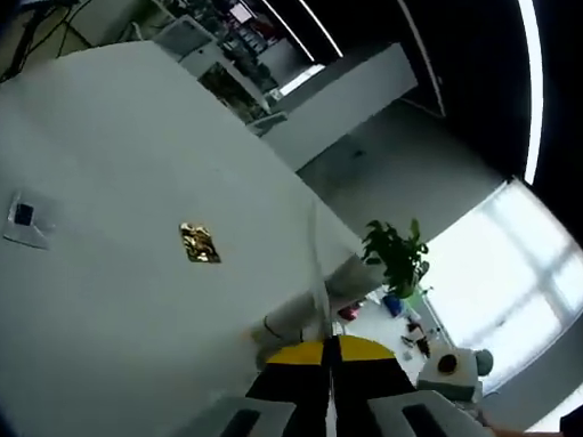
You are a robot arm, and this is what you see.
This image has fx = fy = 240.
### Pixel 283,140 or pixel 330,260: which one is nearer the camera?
Pixel 330,260.

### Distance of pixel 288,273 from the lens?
0.529 m.

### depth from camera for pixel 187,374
0.194 m.

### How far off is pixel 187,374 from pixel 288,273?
0.353 m.

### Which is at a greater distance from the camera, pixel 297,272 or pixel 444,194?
Pixel 444,194.

